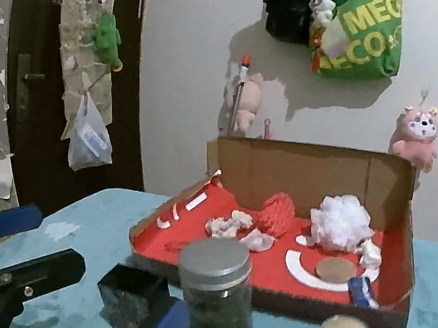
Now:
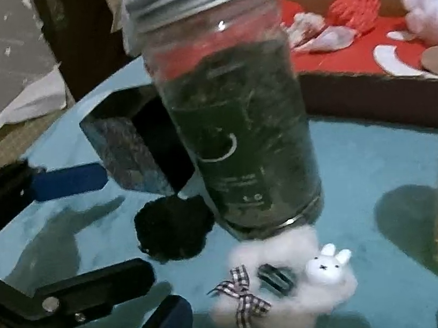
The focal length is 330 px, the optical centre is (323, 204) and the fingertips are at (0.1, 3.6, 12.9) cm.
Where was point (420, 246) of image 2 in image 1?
out of view
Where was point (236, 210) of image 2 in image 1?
out of view
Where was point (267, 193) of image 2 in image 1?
out of view
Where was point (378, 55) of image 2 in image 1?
[288, 260]
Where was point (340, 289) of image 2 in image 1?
out of view
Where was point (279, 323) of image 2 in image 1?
out of view
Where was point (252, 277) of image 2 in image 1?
out of view
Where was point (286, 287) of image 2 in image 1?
out of view
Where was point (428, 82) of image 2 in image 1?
[314, 301]
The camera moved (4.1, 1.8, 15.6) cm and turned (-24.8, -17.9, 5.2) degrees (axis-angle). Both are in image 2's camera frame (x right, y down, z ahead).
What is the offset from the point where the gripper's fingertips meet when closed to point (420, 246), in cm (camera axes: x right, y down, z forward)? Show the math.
In image 1: out of view, so can't triangulate
Depth by eye ≈ 14.7 cm
Right of the camera ≈ 4.5 cm
Down from the camera ≈ 1.9 cm
Offset = (right, down, depth) - fingertips = (4.5, 1.9, 14.7) - (0.1, 3.6, 12.9) = (4.4, -1.7, 1.8) cm
Would closing now pinch that exact spot? no
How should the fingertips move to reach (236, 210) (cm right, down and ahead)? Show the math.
In image 1: out of view, so can't triangulate
Depth by eye ≈ 14.6 cm
Right of the camera = (x - centre x) × depth / focal length = (236 - 323) × 14.6 / 330 = -3.8 cm
Down from the camera = (y - centre y) × depth / focal length = (210 - 204) × 14.6 / 330 = 0.3 cm
Offset = (right, down, depth) - fingertips = (-3.8, 0.3, 14.6) - (0.1, 3.6, 12.9) = (-3.9, -3.3, 1.7) cm
Would closing now pinch that exact spot? no
